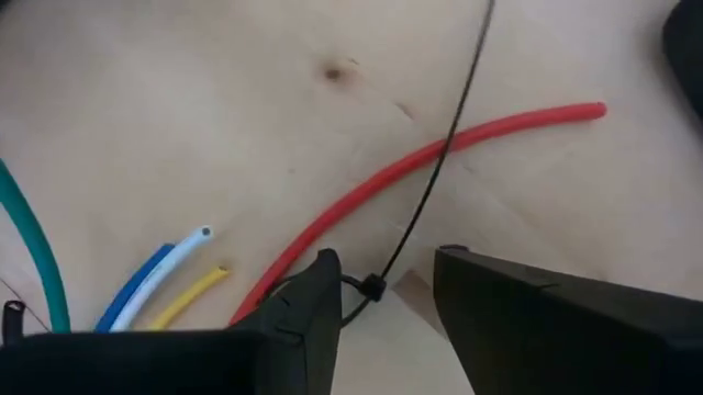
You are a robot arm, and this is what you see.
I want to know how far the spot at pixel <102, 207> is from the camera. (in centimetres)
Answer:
Depth: 12.0 centimetres.
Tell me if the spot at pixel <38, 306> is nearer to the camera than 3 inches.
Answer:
no
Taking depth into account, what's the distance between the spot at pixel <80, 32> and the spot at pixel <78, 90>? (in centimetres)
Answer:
Around 1.9 centimetres.
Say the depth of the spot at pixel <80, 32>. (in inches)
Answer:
I'd say 4.5 inches.
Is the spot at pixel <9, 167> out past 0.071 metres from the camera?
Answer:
yes
